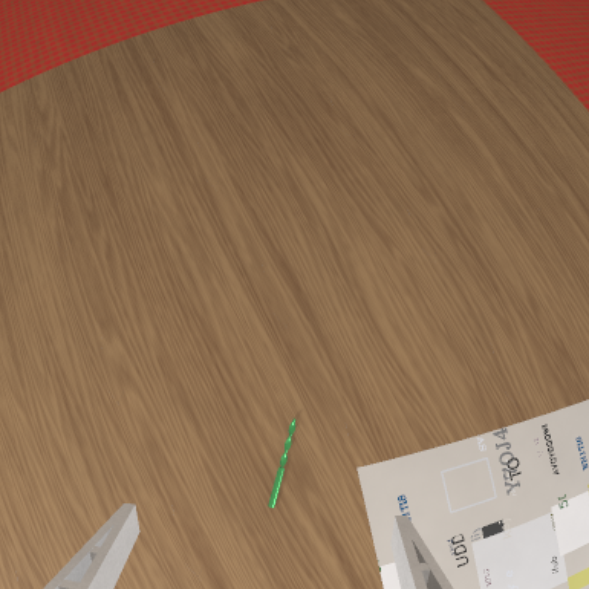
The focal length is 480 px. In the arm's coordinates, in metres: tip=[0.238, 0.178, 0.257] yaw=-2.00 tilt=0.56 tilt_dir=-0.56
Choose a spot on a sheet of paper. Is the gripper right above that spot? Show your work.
Sheet of paper: pixel (523, 523)
Where the gripper would land: (259, 499)
Offset right in the picture ≈ 0.227 m
Offset up in the picture ≈ -0.028 m
Picture right, in the arm's axes = (cos(yaw), sin(yaw)) = (cos(-2.00), sin(-2.00)) = (-0.416, -0.909)
Picture up, in the arm's axes = (-sin(yaw), cos(yaw)) = (0.909, -0.416)
Move = offset right * picture right + offset up * picture up = 0.227 * (-0.416, -0.909) + (-0.028) * (0.909, -0.416) = (-0.120, -0.195) m
Goal = tip + move = (0.238, 0.178) + (-0.120, -0.195) = (0.118, -0.017) m
Length of the move = sqrt((-0.120)^2 + (-0.195)^2) = 0.229 m
Lined up (within 0.02 m)? 0.229 >= 0.02, so no
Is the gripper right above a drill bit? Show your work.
Drill bit: pixel (280, 468)
Where the gripper would land: (259, 499)
Offset right in the picture ≈ 0.016 m
Offset up in the picture ≈ 0.024 m
Picture right, in the arm's axes = (cos(yaw), sin(yaw)) = (cos(-2.00), sin(-2.00)) = (-0.416, -0.909)
Picture up, in the arm's axes = (-sin(yaw), cos(yaw)) = (0.909, -0.416)
Move = offset right * picture right + offset up * picture up = 0.016 * (-0.416, -0.909) + 0.024 * (0.909, -0.416) = (0.015, -0.025) m
Goal = tip + move = (0.238, 0.178) + (0.015, -0.025) = (0.253, 0.153) m
Length of the move = sqrt(0.015^2 + (-0.025)^2) = 0.029 m
Lined up (within 0.02 m)? 0.029 >= 0.02, so no
